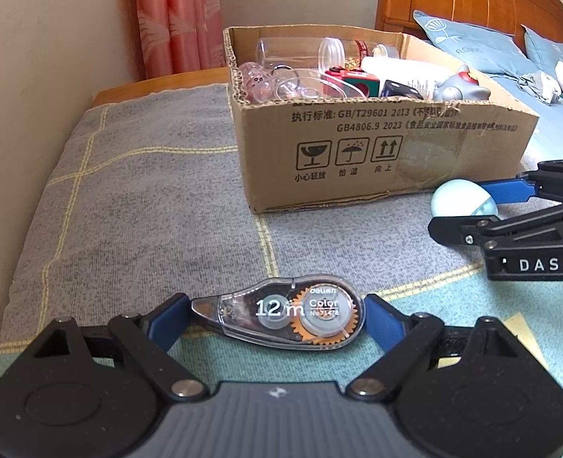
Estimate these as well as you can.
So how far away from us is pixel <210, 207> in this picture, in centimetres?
18.9 centimetres

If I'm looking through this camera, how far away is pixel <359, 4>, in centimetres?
99.7 centimetres

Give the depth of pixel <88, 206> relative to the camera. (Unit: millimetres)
185 millimetres

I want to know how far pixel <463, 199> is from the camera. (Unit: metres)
0.172 metres

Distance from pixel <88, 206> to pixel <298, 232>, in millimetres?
148 millimetres

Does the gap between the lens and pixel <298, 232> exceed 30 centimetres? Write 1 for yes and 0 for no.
0

